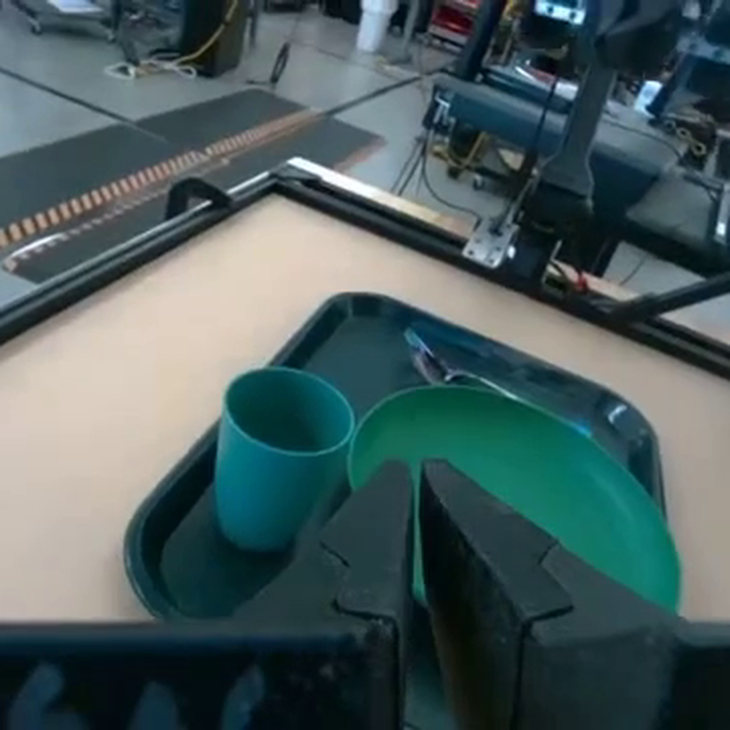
Estimate the distance between the camera and the cup. Use cm. Round it. Return JSON. -> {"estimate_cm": 43}
gripper aperture needed for the cup? Use cm. Round it. Return JSON. -> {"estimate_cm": 8}
Could you tell me how long the cup is in the real world? Use cm. Round it. Return JSON. -> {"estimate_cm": 12}
Estimate how far from the lens the tray is. Use cm. Round it. Return JSON. -> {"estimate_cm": 40}
